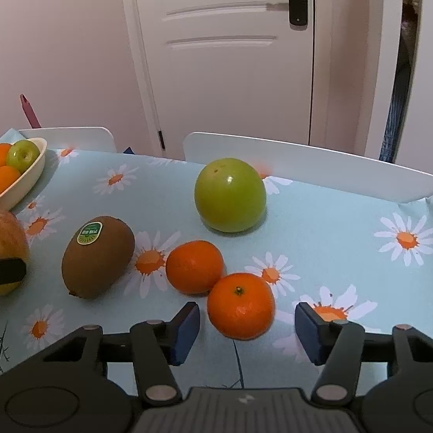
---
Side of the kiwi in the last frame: left.
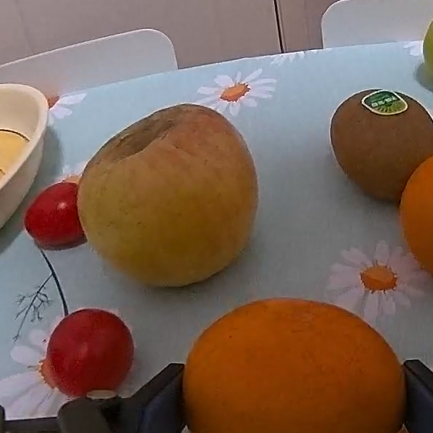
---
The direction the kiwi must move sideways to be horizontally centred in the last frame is left.
